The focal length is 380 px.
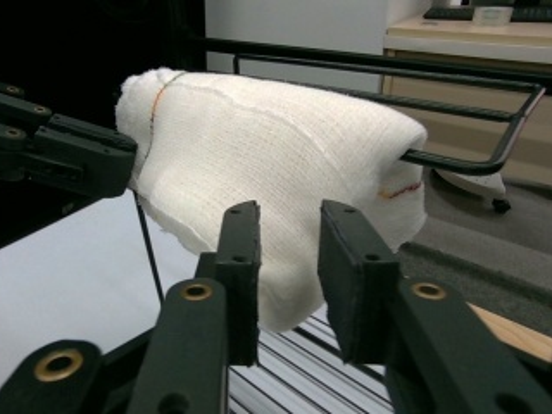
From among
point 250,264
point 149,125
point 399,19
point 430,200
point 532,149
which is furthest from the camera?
point 430,200

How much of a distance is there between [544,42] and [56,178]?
1258 mm

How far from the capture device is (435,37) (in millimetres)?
1158

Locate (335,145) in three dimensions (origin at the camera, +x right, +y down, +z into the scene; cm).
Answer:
(2.1, -2.2, 13.4)

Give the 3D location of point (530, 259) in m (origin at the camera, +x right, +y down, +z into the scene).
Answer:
(0.911, 0.189, 1.386)

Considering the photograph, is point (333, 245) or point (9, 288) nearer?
point (333, 245)

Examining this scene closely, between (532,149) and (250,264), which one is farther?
(532,149)

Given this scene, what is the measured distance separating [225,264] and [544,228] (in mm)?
1815

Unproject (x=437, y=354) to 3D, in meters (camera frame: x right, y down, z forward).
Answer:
(0.023, 0.021, 0.055)

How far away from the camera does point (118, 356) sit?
0.063m

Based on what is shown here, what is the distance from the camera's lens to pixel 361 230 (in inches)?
3.39

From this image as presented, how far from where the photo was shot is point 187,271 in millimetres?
460

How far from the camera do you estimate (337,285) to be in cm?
8.6

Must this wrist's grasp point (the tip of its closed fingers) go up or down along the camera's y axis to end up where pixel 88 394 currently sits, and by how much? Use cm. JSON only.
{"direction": "down", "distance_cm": 1.9}

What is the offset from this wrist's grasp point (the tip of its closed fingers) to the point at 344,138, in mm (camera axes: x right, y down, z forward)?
(21, -30, 21)

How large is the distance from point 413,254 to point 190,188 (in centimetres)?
139.8

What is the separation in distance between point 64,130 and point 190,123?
5.9cm

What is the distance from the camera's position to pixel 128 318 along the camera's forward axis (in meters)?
0.399

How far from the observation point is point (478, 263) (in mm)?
1376

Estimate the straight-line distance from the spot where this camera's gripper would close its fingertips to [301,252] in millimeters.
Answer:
19

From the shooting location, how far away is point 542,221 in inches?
61.89

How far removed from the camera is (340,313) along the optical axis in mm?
84

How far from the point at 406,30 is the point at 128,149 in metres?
1.266

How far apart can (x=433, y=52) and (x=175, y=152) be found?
1.216 m

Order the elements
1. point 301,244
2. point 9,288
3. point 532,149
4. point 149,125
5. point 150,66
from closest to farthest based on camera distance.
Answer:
point 301,244
point 149,125
point 9,288
point 532,149
point 150,66

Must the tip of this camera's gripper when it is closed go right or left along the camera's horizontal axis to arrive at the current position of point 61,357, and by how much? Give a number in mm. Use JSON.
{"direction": "left", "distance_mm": 36}
